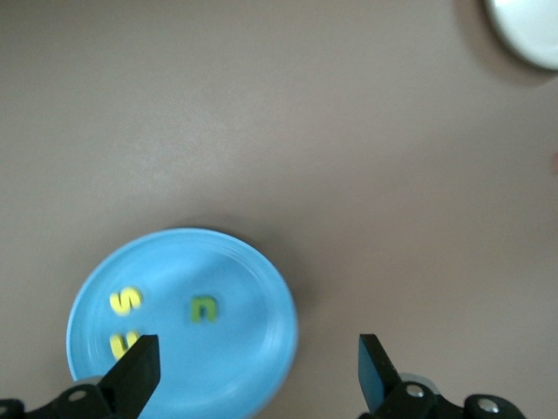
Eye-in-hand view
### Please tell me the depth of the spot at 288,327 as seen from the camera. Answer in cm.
32.3cm

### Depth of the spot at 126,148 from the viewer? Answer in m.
0.297m

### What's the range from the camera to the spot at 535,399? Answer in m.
0.429m

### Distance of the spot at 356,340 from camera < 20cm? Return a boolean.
false

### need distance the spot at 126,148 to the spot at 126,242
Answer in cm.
8.3cm

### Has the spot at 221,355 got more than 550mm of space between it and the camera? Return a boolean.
false

